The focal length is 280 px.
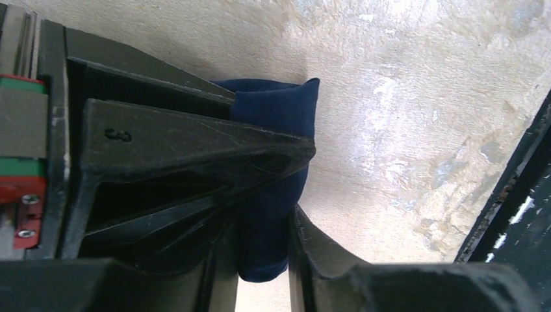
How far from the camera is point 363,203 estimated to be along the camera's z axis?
5.94 inches

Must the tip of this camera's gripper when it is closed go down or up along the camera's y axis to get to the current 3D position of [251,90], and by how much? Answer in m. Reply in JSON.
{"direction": "up", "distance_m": 0.051}

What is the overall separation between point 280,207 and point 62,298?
90 millimetres

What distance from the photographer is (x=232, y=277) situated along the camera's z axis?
0.351 feet

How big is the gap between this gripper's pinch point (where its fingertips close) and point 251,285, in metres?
0.080

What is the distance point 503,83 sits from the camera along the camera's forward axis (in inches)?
4.52

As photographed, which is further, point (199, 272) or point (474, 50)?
point (474, 50)

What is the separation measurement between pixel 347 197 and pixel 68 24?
14.7 cm

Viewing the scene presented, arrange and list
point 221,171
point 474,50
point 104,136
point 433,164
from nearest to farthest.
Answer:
point 104,136, point 221,171, point 474,50, point 433,164

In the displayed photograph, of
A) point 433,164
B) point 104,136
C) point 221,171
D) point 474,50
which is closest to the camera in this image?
point 104,136

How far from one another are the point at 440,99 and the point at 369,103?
0.030 metres

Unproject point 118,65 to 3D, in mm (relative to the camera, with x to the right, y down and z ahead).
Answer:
(-46, -26, 80)

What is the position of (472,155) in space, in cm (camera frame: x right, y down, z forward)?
(9.2, -0.1, 13.3)

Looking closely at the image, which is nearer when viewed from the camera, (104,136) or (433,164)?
(104,136)

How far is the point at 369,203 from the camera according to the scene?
0.496 ft

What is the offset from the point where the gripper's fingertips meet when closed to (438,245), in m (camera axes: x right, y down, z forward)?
(0.102, 0.028, 0.017)

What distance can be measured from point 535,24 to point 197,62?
0.428ft

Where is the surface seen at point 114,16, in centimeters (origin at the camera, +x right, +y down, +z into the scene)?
(-6.5, -5.5, 10.8)

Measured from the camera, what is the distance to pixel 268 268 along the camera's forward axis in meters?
0.122

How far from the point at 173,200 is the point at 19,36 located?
6.0 centimetres

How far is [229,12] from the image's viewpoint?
106 mm

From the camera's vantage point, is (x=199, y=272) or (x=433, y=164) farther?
(x=433, y=164)

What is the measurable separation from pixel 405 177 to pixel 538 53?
0.071m

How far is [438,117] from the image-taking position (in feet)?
0.406

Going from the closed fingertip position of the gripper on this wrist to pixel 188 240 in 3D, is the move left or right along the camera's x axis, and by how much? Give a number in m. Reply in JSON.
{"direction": "left", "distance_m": 0.021}

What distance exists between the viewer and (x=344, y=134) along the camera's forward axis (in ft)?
0.428

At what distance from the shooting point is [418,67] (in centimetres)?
11.3
